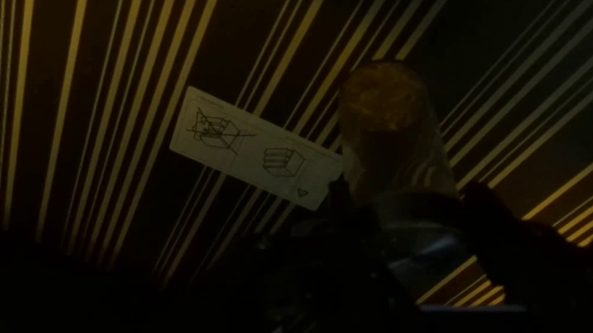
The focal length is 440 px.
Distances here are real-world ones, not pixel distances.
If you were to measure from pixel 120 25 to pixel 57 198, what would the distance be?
0.155m

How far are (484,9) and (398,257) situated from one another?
0.398ft

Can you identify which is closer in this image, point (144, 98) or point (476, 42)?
point (476, 42)

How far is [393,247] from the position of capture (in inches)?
5.75

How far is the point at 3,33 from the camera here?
9.61 inches

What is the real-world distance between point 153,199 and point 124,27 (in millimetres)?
122

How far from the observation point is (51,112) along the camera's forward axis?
273mm

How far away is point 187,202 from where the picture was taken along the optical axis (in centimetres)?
30.4

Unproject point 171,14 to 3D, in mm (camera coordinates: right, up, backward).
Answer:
(-61, 75, -220)

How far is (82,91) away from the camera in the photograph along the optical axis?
260 millimetres

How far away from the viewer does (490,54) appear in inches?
8.03

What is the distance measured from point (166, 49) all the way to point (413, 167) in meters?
0.145

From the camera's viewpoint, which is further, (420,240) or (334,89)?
(334,89)

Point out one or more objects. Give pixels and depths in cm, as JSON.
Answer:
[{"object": "white printed label", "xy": [255, 147], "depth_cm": 26.4}, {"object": "jar", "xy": [390, 129], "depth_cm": 17.8}]

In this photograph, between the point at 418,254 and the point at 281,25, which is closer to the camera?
the point at 418,254

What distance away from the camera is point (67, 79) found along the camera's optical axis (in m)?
0.256

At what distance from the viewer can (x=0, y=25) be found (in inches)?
9.50

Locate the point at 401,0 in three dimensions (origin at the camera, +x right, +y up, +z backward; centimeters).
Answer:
(4.8, 7.5, -19.6)
